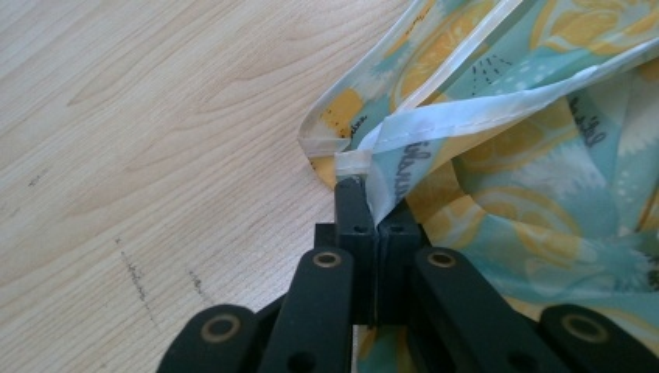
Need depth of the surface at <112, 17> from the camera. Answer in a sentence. The camera is separated from the surface at <112, 17> by 18.2 centimeters.
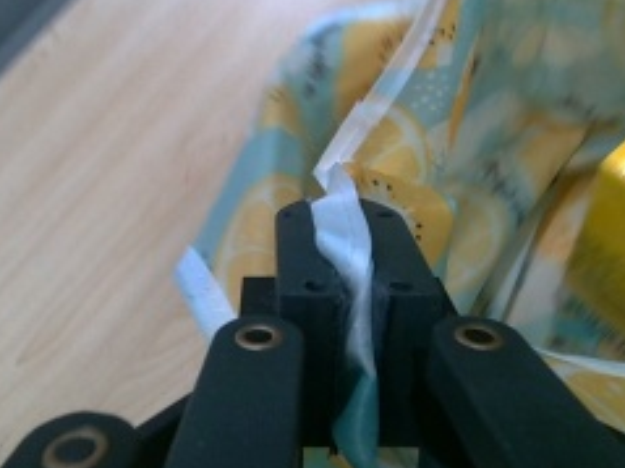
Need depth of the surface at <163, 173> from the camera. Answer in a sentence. The camera is separated from the surface at <163, 173> by 30.2 centimeters.
